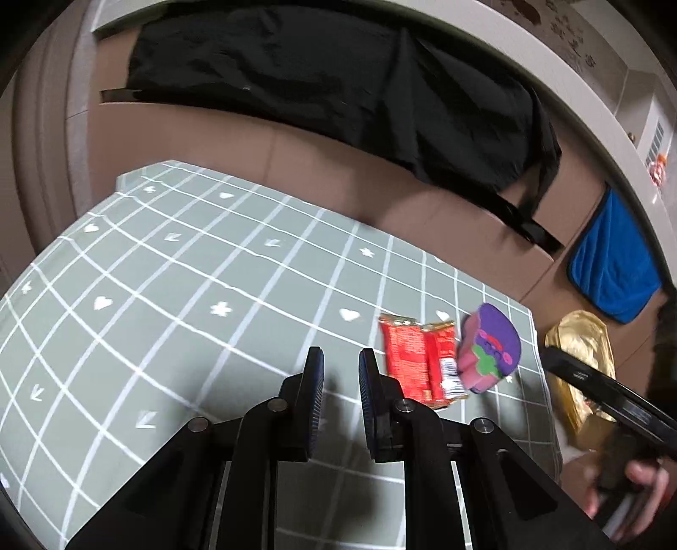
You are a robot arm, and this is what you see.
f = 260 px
Compute the depth of the point at (374, 275) in camera coordinates.
A: 123 mm
B: 591 mm
C: 269 mm
C
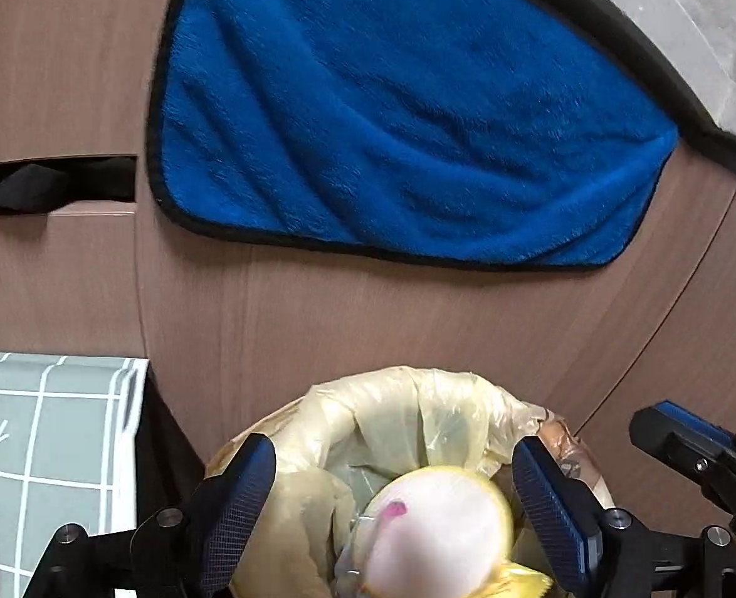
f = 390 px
Compute the depth of the point at (432, 467) in camera coordinates.
A: 405 mm
B: 154 mm
C: 95 mm
D: 249 mm
D
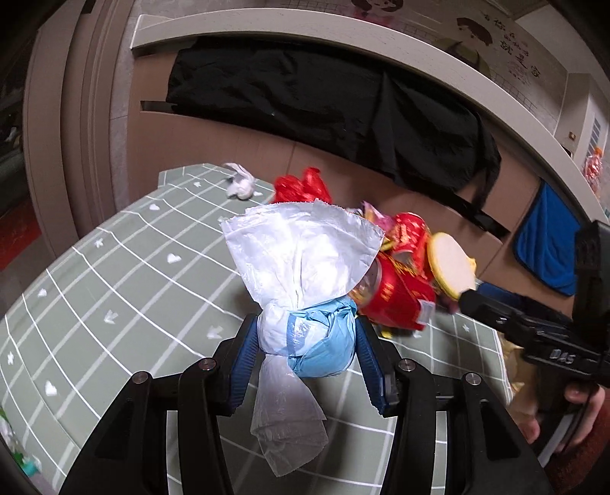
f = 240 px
Compute the depth of the point at (231, 352) in camera coordinates.
A: 82 mm
B: 142 mm
A
